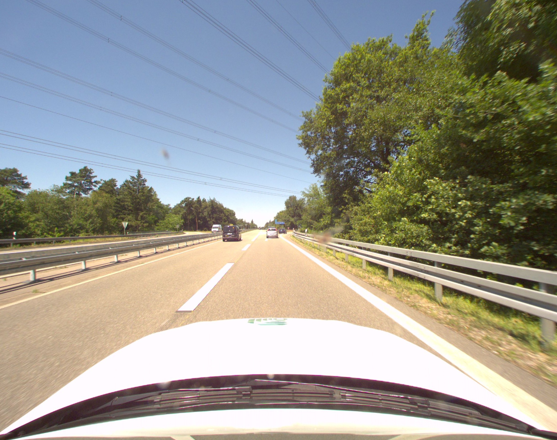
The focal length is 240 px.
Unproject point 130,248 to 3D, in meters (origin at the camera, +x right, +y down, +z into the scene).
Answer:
(-7.24, 1.40, 11.44)

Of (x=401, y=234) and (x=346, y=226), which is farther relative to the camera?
(x=346, y=226)

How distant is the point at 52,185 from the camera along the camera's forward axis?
46.6m

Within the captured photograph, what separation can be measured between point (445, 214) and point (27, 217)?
55730mm

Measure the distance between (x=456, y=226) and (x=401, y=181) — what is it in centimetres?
430

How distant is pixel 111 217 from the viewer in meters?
68.7

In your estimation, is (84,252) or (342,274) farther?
(84,252)

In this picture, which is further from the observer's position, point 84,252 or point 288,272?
point 84,252

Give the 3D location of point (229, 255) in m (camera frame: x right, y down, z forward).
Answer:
(-2.79, 1.97, 13.61)

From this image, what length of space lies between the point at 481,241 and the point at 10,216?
5194cm

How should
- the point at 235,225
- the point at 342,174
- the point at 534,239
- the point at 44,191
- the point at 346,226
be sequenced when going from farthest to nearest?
the point at 44,191, the point at 235,225, the point at 342,174, the point at 346,226, the point at 534,239

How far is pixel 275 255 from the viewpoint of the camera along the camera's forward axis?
13204mm

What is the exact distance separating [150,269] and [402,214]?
10.1 metres

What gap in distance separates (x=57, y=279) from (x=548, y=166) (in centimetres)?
1300

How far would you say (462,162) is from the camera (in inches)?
311

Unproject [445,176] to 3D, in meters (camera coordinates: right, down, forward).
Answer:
(4.85, -1.25, 7.48)

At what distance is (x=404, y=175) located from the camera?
9181 mm

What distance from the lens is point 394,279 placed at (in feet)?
26.1

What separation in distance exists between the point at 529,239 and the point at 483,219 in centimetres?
117

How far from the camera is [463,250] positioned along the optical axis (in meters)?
6.12

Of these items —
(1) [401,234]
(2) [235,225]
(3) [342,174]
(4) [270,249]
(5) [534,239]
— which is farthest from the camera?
(2) [235,225]

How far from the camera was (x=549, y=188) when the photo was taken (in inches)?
222

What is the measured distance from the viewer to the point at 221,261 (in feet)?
36.0
